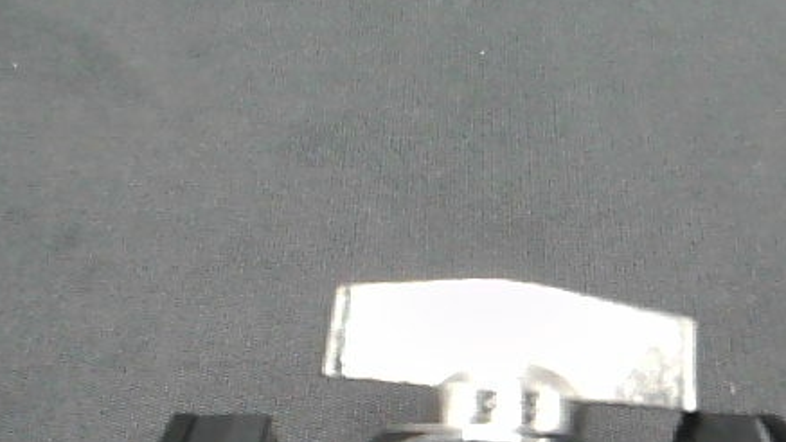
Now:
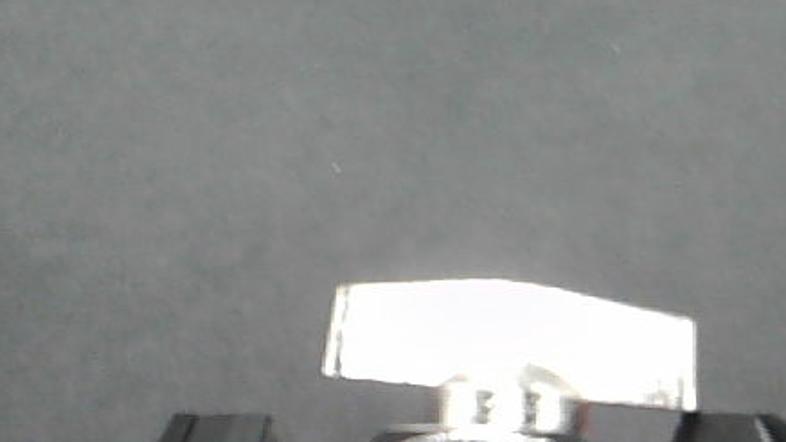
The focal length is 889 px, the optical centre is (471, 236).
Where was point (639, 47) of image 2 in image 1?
[709, 285]
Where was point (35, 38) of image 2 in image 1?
out of view
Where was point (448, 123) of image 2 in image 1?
hidden
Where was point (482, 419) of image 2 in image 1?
moved
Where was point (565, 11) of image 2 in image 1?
[615, 231]
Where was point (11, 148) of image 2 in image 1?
out of view
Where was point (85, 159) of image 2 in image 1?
out of view
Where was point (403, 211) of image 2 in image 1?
out of view
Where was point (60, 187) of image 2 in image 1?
out of view
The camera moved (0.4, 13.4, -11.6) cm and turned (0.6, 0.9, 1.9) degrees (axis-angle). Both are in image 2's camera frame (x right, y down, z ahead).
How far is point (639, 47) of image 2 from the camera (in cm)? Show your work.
Match in image 1: (709, 285)
Lens distortion: small
With the camera's turn undone = (709, 285) rotated by (-0.6, -0.9, -1.9) degrees = (696, 286)
Disparity in y = 286 − 47 = 239 px
Pixels from centre = 286 − 236 = 50 px
Depth = (focal length × move down − pixels from centre × move ahead) ÷ disparity = (889 × 13.4 − 50 × (-11.6)) ÷ 239 = (11912.6 − (-580)) ÷ 239 = 12492.6 ÷ 239 = 52.3 cm
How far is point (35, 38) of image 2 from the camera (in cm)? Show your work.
Match in image 1: out of view, so can't triangulate
Estimated depth ≈ 54.5 cm
